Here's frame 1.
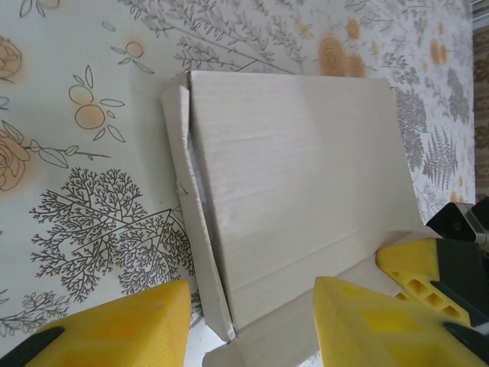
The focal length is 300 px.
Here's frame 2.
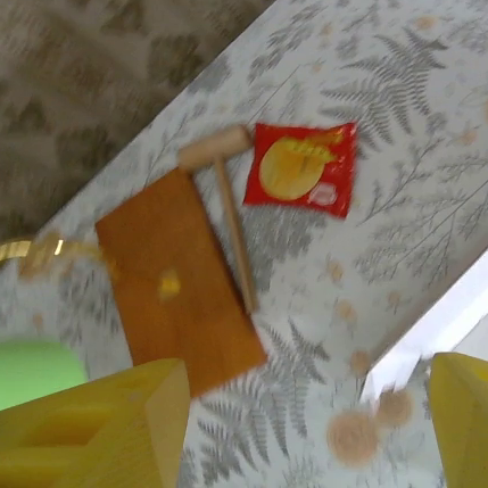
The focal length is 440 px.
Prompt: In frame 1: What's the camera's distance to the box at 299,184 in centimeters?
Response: I'd say 17.3 centimeters.

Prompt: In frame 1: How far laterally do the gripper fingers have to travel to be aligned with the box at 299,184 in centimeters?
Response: I'd say 2.8 centimeters right.

